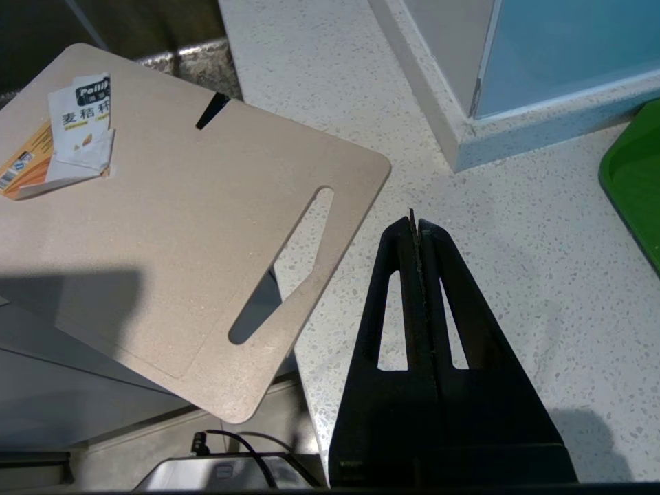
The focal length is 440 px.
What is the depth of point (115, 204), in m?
0.38
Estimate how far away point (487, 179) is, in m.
0.38
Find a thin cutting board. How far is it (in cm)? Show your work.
Pixel: (133, 255)
Endpoints: (71, 335), (207, 90)
Span in the image = sqrt((207 - 71)^2 + (335 - 90)^2) = 280 px
Actual span ≈ 24.8 cm
Distance = focal length * actual span / span in the image = 440 * 24.8 / 280 = 39.0 cm
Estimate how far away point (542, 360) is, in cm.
30.8
